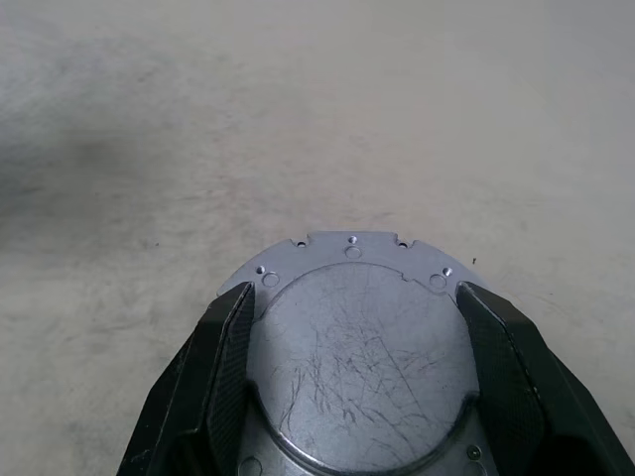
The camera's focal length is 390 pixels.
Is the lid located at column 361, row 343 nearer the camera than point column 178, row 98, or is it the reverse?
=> lid located at column 361, row 343
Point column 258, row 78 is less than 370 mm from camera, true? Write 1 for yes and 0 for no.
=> 1
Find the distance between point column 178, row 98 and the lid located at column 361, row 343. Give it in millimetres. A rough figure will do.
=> 153
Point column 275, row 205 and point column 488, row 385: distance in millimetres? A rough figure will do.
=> 98
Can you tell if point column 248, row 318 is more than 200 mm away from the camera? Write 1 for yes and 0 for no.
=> 0
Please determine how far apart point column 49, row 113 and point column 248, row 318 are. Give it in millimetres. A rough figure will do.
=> 156
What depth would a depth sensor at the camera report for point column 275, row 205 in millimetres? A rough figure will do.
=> 153
